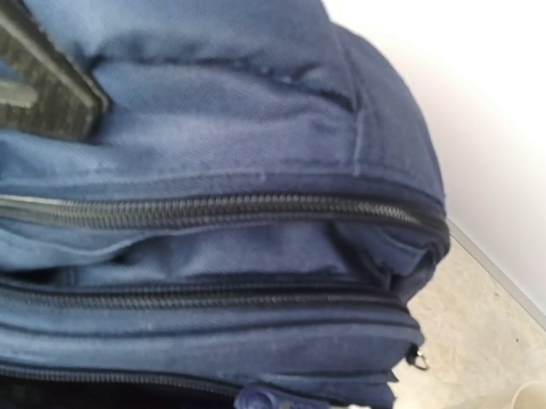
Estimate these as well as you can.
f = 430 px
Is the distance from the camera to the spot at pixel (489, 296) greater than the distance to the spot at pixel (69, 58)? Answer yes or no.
yes

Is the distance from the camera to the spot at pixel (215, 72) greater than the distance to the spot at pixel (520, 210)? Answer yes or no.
no

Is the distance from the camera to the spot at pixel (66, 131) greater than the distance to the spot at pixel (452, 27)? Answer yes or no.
no

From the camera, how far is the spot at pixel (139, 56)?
approximately 3.7 inches

